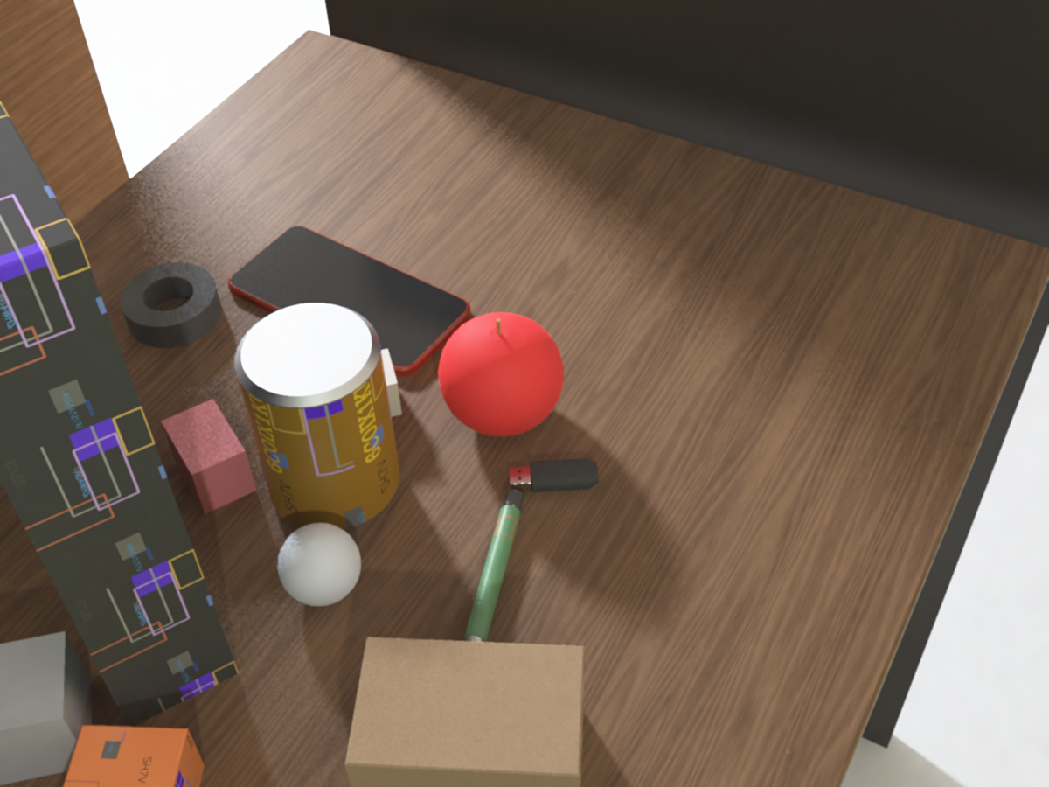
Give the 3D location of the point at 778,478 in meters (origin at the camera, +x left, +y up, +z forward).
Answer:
(-0.144, -0.048, 0.727)

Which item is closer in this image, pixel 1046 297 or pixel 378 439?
pixel 378 439

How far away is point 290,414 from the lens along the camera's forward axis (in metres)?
0.635

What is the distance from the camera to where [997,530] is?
1620mm

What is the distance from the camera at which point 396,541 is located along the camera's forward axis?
0.705 m

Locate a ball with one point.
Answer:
(319,564)

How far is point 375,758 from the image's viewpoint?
1.812 ft

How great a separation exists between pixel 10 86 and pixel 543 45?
0.514 meters

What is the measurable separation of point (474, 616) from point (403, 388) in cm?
17.7

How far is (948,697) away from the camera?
1464 millimetres

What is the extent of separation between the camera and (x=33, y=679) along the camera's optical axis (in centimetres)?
59.8

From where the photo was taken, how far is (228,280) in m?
0.843

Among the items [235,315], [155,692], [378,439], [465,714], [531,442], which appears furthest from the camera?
[235,315]

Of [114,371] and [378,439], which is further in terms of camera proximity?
[378,439]

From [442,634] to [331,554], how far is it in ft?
0.233

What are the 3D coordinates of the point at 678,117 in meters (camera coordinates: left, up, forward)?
(-0.118, 0.211, 0.984)

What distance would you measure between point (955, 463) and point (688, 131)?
372 mm

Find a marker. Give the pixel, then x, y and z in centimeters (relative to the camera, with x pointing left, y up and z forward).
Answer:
(495, 567), at (1.5, -9.2, 67.8)

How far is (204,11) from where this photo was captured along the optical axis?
8.232ft
